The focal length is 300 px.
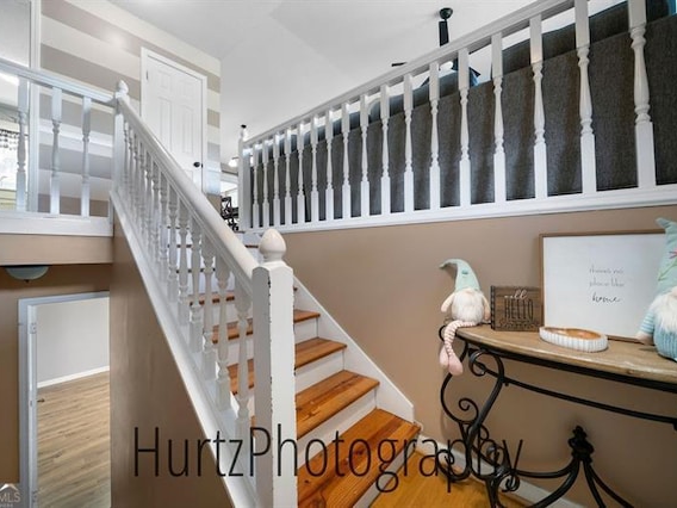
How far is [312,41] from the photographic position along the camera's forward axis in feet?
10.3

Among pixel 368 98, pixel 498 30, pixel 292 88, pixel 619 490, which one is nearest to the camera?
pixel 619 490

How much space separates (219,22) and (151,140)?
7.71ft

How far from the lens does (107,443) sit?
9.38 ft

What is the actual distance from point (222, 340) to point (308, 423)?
65 cm

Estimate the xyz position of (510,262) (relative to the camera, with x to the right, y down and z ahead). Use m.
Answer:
(0.80, 0.04, 1.42)

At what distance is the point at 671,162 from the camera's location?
3.61 feet

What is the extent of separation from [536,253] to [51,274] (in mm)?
2827

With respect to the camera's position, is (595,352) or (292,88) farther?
(292,88)

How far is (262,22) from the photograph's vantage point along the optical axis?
115 inches

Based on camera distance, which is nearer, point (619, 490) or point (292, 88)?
point (619, 490)

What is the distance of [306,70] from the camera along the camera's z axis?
12.0ft

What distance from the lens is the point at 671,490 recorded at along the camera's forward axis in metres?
1.11

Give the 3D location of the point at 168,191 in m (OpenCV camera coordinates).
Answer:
(-0.73, -0.27, 1.26)

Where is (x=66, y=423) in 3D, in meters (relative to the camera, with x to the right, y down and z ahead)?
(-2.90, 1.80, 3.07)

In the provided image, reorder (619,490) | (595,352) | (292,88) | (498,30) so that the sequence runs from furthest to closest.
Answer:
1. (292,88)
2. (498,30)
3. (619,490)
4. (595,352)

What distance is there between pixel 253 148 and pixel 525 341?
8.28 ft

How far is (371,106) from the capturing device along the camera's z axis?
2.01m

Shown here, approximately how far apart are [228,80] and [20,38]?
2079 mm

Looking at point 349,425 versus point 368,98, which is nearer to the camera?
point 349,425

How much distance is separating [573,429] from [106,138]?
3.90 m

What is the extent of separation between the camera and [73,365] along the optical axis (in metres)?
4.10

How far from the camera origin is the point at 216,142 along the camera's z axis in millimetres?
3603
